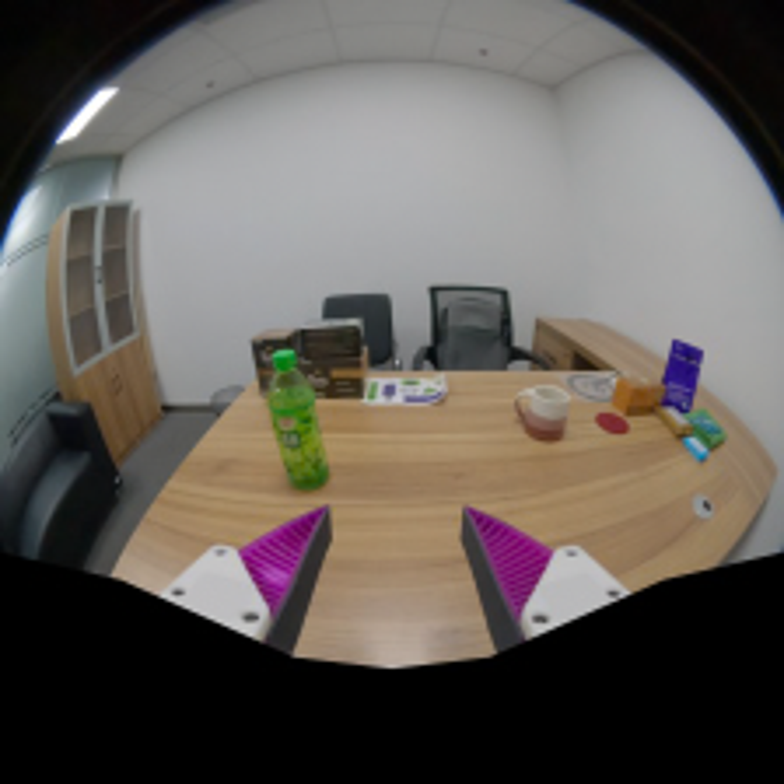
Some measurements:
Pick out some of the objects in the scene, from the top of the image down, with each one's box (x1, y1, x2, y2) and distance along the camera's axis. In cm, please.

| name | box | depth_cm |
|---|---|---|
| black office chair | [413, 287, 550, 371] | 133.2 |
| black office chair | [322, 294, 402, 371] | 156.5 |
| wooden cabinet | [532, 318, 612, 371] | 125.0 |
| dark cardboard box | [301, 318, 364, 360] | 62.9 |
| dark cardboard box | [252, 329, 298, 396] | 64.2 |
| dark cardboard box | [298, 346, 368, 399] | 66.6 |
| green plastic bottle | [270, 350, 329, 490] | 36.6 |
| orange box | [612, 374, 665, 416] | 53.2 |
| white and brown mug | [514, 385, 570, 441] | 49.1 |
| red round coaster | [595, 413, 630, 434] | 54.6 |

